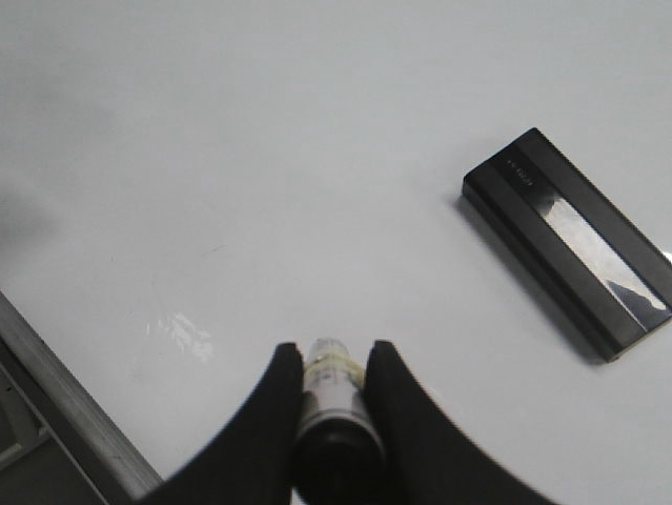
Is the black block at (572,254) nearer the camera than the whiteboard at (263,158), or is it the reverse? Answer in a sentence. Of the black block at (572,254) and the whiteboard at (263,158), the shallower in depth is the black block.
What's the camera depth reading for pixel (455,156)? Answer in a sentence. The distance between the lens and pixel (455,156) is 33.0 cm.
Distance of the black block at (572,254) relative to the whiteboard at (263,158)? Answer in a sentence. The segment joining the whiteboard at (263,158) and the black block at (572,254) has a length of 21.4 cm.
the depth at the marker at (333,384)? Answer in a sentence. The camera's distance to the marker at (333,384) comes out to 10.1 cm.
